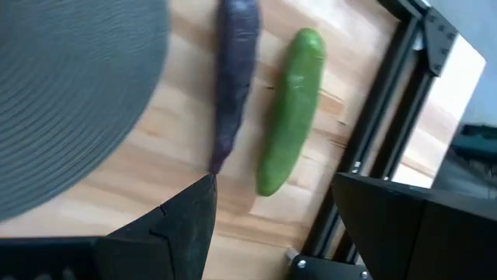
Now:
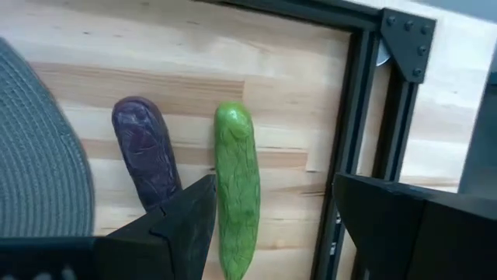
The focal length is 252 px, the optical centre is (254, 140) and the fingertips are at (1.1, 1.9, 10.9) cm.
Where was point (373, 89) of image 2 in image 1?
[404, 69]
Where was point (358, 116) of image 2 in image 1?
[390, 88]
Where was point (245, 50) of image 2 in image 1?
out of view
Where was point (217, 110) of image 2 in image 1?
[299, 32]
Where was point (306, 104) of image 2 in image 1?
[353, 62]
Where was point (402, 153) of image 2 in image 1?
[409, 137]
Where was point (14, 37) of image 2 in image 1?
out of view
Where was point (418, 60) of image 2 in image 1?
[440, 57]
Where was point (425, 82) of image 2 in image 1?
[441, 77]
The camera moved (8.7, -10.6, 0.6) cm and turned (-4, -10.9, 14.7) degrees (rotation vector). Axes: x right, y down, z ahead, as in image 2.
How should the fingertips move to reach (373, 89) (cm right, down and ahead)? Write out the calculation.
Match in image 1: (404, 69)
Lens distortion: small
With the camera's turn undone = (404, 69) rotated by (4, 10.9, -14.7) degrees = (453, -11)
Parallax in y = -11 - 89 = -100 px
Pixels from centre = -11 - 140 = -151 px
Depth = (focal length × move down - pixels from centre × move ahead) / parallax = (252 × (-10.6) - (-151) × 0.6) / (-100) = (-2671.2 - (-90.6)) / (-100) = -2580.6 / (-100) = 25.8 cm
Right of the camera = (x - centre x) × depth / focal length = (373 - 254) × 25.8 / 252 = 12.2 cm
Down from the camera = (y - centre y) × depth / focal length = (89 - 140) × 25.8 / 252 = -5.2 cm
From the fingertips = (right, down, depth) - fingertips = (12.2, -5.2, 25.8) - (1.1, 1.9, 10.9) = (11.1, -7.1, 14.9) cm
Is that point where the fingertips would close? no
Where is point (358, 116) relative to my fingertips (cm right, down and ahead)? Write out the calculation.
Match in image 1: (390, 88)
Lens distortion: small
With the camera's turn undone = (390, 88) rotated by (4, 10.9, -14.7) degrees = (440, 16)
Parallax in y = 16 - 116 = -100 px
Pixels from centre = 16 - 140 = -124 px
Depth = (focal length × move down - pixels from centre × move ahead) / parallax = (252 × (-10.6) - (-124) × 0.6) / (-100) = (-2671.2 - (-74.4)) / (-100) = -2596.8 / (-100) = 26.0 cm
Right of the camera = (x - centre x) × depth / focal length = (358 - 254) × 26.0 / 252 = 10.7 cm
Down from the camera = (y - centre y) × depth / focal length = (116 - 140) × 26.0 / 252 = -2.5 cm
From the fingertips = (right, down, depth) - fingertips = (10.7, -2.5, 26.0) - (1.1, 1.9, 10.9) = (9.6, -4.4, 15.1) cm
Is that point where the fingertips would close? no
